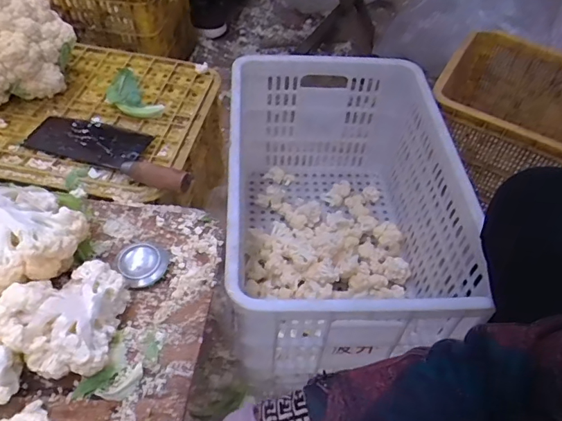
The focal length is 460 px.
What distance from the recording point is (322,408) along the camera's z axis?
0.353 m

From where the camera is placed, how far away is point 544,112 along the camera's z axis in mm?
1174

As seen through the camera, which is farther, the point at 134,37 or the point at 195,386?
the point at 134,37

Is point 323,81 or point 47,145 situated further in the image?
point 323,81

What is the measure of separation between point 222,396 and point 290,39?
1350 millimetres

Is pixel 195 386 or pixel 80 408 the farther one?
pixel 195 386

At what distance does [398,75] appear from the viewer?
3.167 feet

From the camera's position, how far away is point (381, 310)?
21.61 inches

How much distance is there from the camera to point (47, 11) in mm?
743

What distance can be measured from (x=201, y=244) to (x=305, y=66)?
0.489m

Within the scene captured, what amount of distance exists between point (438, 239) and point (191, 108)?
0.478 meters

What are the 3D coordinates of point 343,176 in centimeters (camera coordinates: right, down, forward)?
(15.3, -8.3, 113.5)

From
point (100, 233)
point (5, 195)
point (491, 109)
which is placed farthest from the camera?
point (491, 109)

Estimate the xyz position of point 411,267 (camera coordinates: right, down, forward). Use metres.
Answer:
(0.257, 0.113, 0.910)

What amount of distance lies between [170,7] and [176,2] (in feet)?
0.195

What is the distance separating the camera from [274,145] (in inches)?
42.49

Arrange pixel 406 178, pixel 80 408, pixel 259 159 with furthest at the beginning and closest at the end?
pixel 259 159, pixel 406 178, pixel 80 408

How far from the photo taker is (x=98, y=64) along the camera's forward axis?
0.848 meters

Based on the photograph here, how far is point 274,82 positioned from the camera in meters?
0.951

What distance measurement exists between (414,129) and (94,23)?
823mm

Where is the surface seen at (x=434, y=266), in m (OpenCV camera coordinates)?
(0.268, 0.098, 0.805)

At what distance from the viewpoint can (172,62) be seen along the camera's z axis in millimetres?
867

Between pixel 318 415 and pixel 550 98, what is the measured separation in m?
1.129
